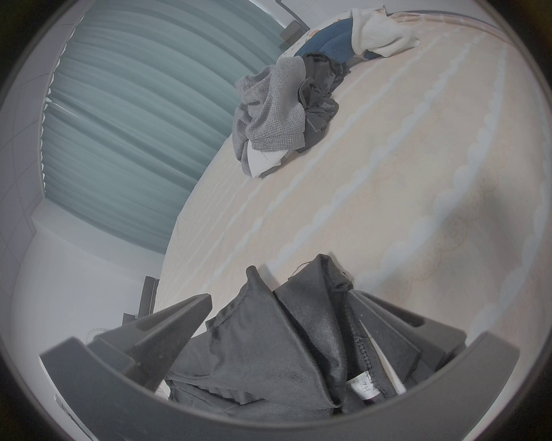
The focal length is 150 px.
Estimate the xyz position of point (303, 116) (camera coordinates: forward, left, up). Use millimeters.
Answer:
(181, -39, 145)

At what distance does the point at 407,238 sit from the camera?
8.5cm

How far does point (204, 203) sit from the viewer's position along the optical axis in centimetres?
59.3

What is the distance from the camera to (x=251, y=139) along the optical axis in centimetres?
20.8

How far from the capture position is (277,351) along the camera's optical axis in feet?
0.376

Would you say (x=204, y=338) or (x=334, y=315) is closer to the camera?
(x=334, y=315)

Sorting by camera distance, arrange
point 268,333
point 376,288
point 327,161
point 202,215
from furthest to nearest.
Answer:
point 202,215, point 327,161, point 268,333, point 376,288

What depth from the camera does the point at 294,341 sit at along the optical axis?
108 millimetres

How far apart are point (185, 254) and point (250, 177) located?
0.418 meters

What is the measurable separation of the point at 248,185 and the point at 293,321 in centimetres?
26.9

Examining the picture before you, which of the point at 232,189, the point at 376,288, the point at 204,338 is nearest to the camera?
the point at 376,288

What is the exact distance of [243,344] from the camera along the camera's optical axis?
144mm

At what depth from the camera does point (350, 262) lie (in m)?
0.110

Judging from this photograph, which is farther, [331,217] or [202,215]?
[202,215]

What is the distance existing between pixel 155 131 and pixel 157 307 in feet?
4.785

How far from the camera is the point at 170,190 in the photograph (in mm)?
1455

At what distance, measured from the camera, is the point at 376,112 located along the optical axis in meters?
0.140

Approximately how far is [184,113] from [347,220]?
1.558 metres

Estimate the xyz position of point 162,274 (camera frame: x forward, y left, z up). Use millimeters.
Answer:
(869, 805, -383)

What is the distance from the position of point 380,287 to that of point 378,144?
5.41 inches

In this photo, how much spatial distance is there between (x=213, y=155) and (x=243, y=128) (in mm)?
1262

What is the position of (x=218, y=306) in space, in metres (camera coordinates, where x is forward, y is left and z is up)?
(0.218, 0.095, -0.144)

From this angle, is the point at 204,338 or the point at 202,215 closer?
the point at 204,338
